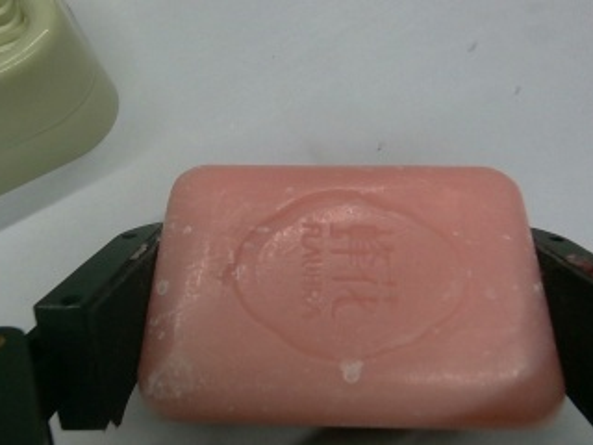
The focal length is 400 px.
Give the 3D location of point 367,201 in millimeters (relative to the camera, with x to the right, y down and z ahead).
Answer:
(14, -4, 77)

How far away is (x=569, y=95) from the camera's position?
13.0 cm

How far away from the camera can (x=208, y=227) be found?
0.077 meters

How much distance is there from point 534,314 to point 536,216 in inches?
2.03

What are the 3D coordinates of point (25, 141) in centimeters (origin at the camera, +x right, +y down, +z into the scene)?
(-7.4, -2.2, 10.8)

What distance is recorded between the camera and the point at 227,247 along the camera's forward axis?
0.075 meters

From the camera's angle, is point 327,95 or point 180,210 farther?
point 327,95

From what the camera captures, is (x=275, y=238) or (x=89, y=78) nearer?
(x=275, y=238)

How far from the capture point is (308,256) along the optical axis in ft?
0.241

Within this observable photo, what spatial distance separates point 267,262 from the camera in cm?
7.3

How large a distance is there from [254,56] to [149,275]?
0.299 feet

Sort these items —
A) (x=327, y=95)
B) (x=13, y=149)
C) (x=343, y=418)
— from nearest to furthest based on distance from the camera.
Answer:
(x=343, y=418) → (x=13, y=149) → (x=327, y=95)

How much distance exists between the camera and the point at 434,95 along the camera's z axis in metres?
0.130

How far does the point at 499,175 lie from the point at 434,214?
0.018 meters

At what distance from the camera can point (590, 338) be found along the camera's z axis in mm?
69

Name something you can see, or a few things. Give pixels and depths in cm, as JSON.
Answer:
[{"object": "pink soap", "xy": [351, 293], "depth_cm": 7.1}]

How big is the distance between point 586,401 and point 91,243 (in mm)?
117

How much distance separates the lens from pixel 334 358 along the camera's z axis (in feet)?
0.220
